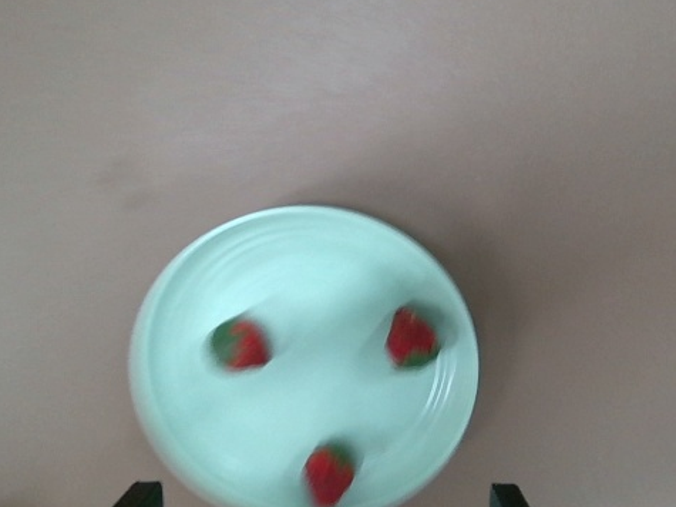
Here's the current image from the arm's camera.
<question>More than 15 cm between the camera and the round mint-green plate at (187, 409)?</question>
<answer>Yes.</answer>
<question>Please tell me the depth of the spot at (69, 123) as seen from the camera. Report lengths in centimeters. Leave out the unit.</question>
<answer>31.7</answer>
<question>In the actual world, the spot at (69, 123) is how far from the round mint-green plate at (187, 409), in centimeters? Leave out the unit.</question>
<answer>17.8</answer>
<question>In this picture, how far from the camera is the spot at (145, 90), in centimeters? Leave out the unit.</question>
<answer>31.2</answer>
